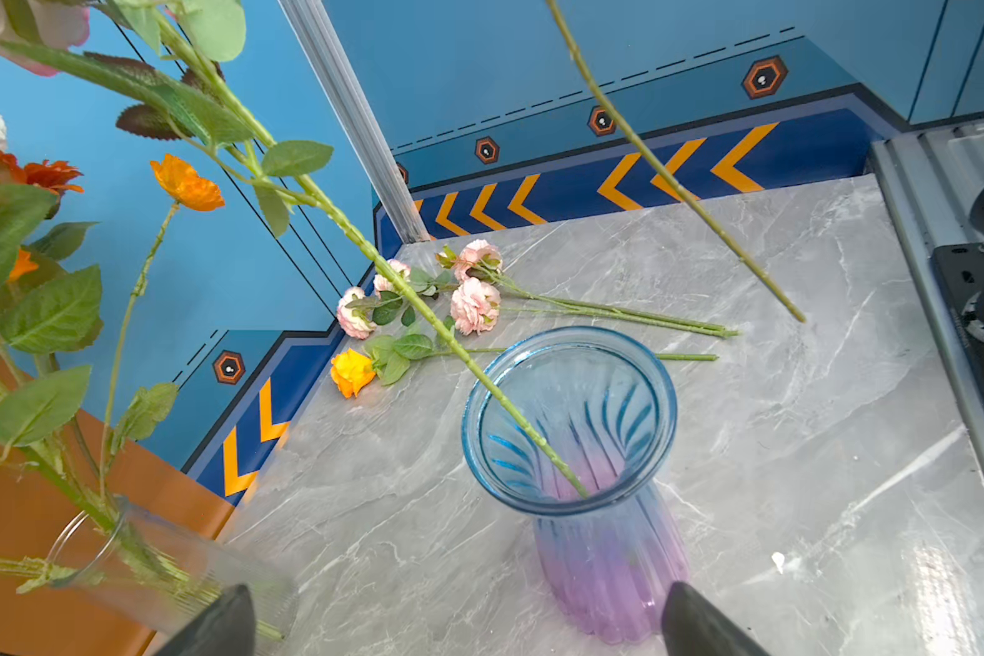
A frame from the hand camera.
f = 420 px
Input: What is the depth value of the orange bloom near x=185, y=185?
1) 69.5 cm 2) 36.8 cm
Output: 2
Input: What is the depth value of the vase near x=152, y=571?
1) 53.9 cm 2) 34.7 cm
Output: 2
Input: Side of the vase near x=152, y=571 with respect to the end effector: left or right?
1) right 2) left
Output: 2
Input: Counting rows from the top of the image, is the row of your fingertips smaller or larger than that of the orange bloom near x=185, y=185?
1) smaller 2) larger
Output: 2
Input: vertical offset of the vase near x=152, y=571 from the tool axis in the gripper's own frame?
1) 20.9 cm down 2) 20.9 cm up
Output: 1
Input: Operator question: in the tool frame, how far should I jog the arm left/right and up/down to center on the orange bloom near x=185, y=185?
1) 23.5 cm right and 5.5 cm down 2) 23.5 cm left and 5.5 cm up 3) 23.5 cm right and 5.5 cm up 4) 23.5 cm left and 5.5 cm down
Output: 2
